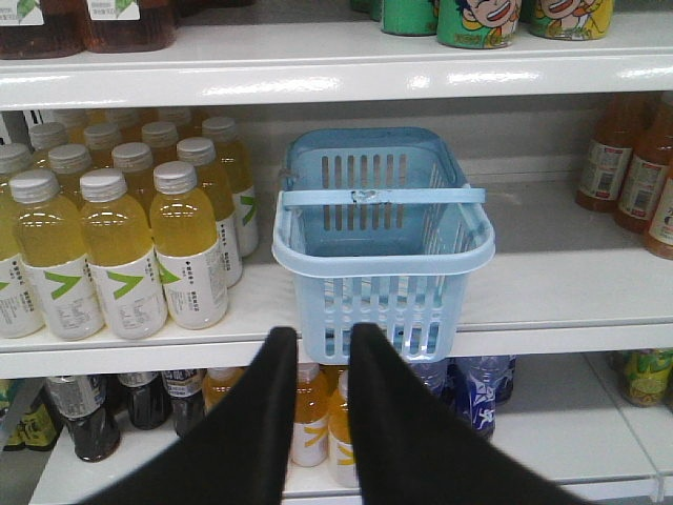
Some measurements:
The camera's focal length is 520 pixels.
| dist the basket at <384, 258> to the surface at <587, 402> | 24.5 in |
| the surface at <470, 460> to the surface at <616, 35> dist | 20.1 in |
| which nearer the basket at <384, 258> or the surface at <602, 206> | The basket at <384, 258> |
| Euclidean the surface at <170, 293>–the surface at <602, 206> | 24.5 in |
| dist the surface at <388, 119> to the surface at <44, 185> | 19.7 in |
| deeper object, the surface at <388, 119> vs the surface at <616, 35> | The surface at <388, 119> |
